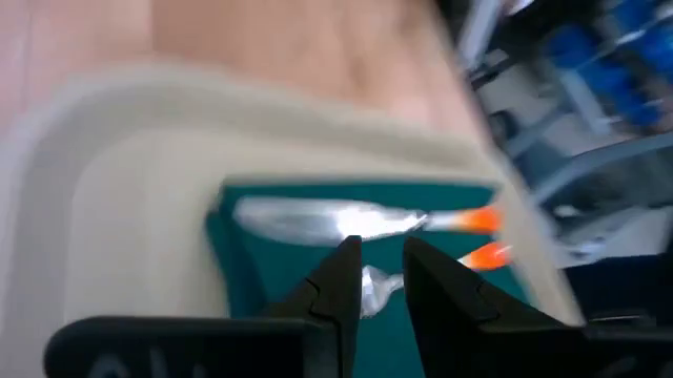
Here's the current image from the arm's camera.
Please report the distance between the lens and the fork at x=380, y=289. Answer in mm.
Approximately 185 millimetres
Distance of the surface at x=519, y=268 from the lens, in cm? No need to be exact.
Approximately 29 centimetres
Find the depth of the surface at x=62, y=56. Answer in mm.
Approximately 148 millimetres
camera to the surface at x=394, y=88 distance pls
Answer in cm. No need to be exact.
Approximately 30 centimetres
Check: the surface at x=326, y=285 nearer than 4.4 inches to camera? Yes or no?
Yes
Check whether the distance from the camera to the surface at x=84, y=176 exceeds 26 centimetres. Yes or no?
No
